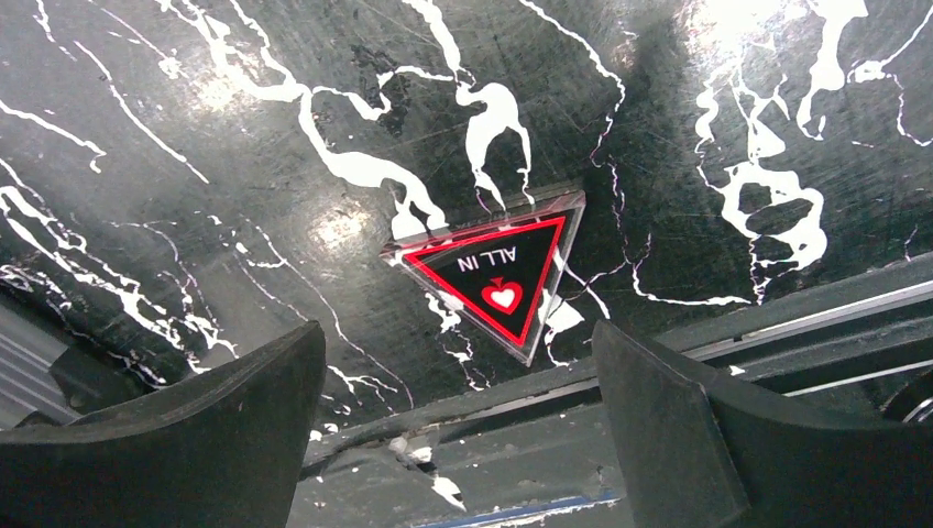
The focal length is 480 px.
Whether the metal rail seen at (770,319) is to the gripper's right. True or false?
True.
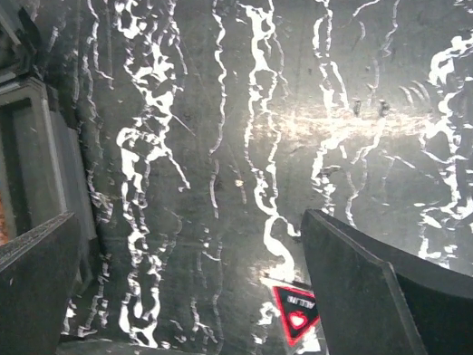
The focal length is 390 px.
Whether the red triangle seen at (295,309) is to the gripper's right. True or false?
True.
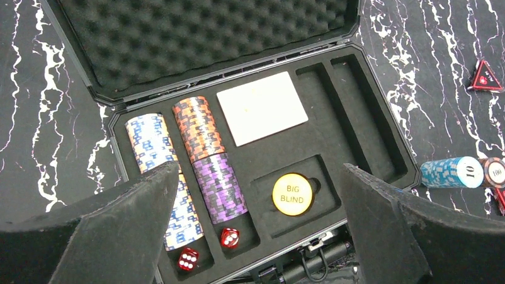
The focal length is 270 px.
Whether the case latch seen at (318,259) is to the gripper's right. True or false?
True.
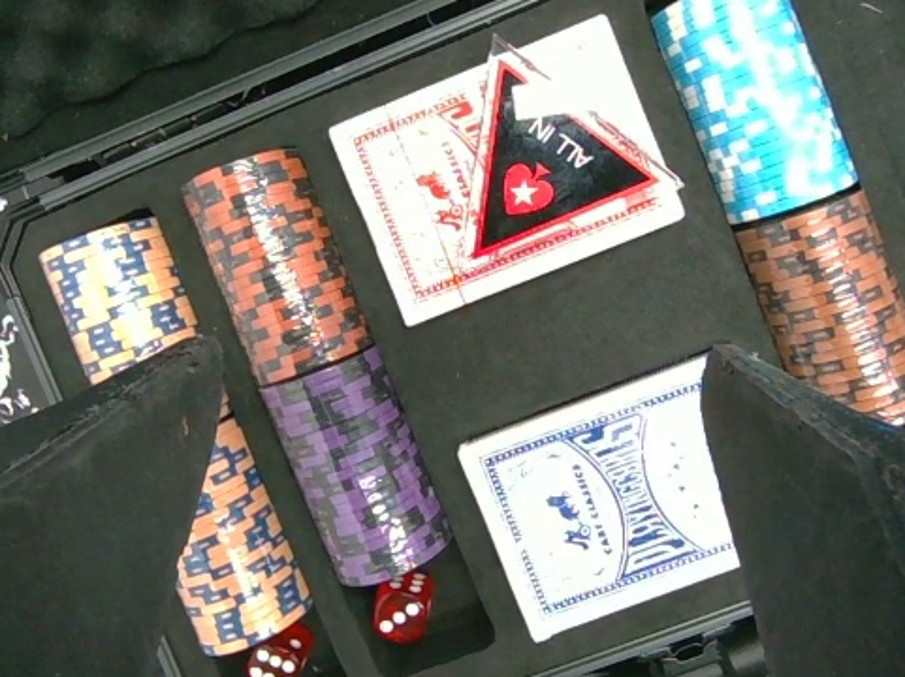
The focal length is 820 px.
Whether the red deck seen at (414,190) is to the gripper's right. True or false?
False.
